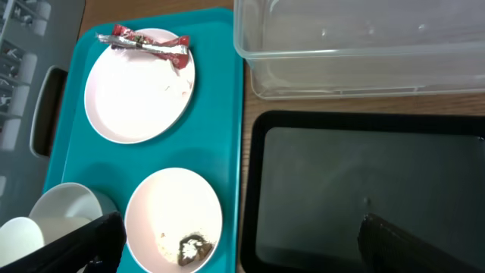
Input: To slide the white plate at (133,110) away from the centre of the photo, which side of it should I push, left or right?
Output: right
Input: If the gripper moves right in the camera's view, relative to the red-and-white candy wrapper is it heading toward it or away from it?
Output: away from it
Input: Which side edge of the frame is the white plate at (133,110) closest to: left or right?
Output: left
